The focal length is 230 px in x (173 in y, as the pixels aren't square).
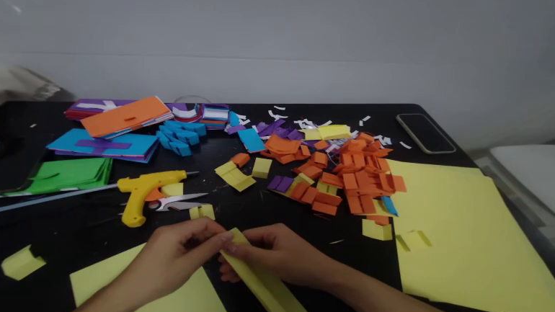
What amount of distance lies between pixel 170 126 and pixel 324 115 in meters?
0.357

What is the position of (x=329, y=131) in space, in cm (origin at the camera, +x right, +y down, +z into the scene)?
(10.4, -6.7, 48.9)

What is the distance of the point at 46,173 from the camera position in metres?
0.330

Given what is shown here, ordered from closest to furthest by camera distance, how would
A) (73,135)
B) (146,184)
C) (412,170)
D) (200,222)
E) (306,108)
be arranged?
(200,222) < (146,184) < (73,135) < (412,170) < (306,108)

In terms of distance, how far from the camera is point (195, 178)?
39.5cm

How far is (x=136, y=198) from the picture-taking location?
1.031ft

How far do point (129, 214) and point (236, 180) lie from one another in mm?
172

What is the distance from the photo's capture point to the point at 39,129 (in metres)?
0.488

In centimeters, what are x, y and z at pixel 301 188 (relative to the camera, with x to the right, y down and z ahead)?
(3.8, 7.3, 39.5)

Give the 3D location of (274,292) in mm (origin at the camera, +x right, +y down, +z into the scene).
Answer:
(-5, 209, 269)

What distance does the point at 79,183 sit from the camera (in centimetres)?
32.5

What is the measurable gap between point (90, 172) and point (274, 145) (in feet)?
1.055

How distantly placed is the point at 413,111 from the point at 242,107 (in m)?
0.434

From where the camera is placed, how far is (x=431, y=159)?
0.533 meters

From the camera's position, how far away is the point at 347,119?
0.571 metres

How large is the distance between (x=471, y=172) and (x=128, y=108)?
2.335 feet

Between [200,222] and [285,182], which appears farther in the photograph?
[285,182]

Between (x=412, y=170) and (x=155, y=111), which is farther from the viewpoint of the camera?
(x=412, y=170)

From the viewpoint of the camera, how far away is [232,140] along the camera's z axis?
47.8cm

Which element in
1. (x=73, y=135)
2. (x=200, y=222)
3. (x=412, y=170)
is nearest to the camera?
(x=200, y=222)

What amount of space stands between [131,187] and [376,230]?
393 mm

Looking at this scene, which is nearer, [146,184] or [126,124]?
[146,184]

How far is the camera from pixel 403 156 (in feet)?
1.731
